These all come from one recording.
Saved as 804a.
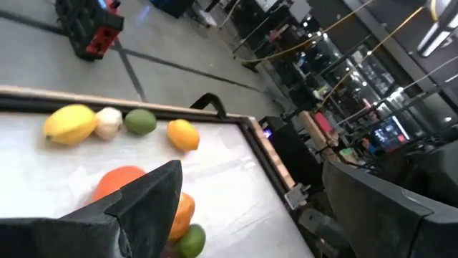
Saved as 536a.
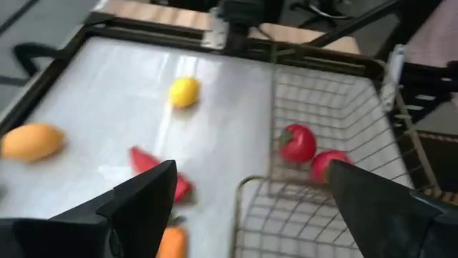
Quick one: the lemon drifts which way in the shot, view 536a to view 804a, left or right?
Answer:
left
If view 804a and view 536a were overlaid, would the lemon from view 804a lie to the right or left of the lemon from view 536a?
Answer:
left
